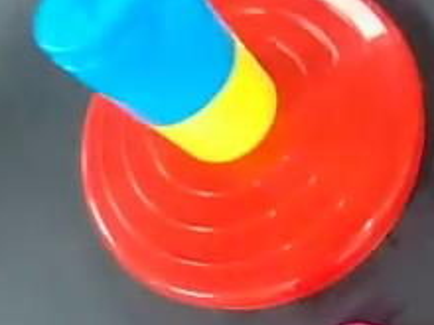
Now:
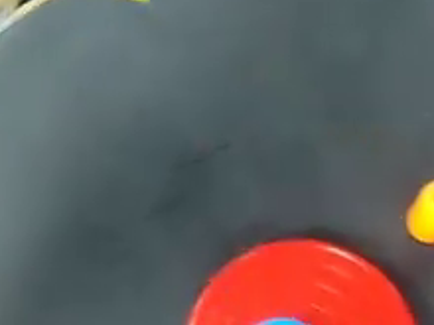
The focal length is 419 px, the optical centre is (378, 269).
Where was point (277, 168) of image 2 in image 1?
out of view
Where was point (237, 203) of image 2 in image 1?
out of view
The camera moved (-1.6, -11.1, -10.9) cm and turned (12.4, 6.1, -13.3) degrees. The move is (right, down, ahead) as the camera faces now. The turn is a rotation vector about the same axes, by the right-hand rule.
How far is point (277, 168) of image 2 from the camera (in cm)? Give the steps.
Same point in image 1: out of view, so can't triangulate
Depth by eye: about 32.6 cm
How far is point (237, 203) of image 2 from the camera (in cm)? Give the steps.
Same point in image 1: out of view, so can't triangulate
Depth by eye: about 31.8 cm
